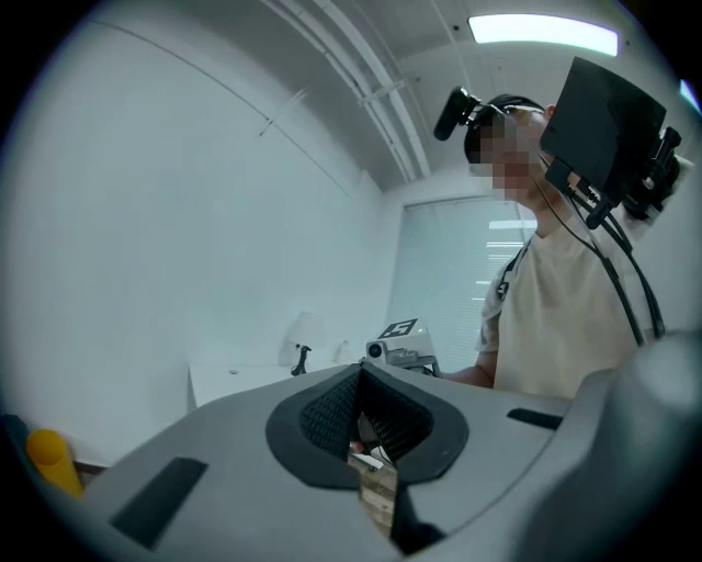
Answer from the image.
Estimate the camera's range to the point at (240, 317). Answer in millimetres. 762 millimetres
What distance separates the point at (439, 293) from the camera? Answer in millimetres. 1278 millimetres
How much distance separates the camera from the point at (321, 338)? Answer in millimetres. 920 millimetres
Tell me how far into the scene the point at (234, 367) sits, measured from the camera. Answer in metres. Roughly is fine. 0.68 metres
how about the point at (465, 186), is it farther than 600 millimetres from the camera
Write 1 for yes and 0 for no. 1
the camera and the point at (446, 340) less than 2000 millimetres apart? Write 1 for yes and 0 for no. 1
